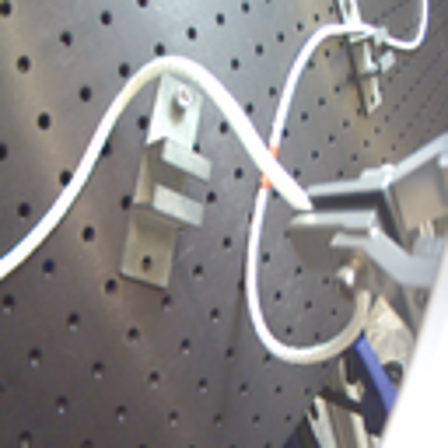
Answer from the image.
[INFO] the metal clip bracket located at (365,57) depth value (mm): 311
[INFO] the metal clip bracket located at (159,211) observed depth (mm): 174
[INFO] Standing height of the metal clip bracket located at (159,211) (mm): 28
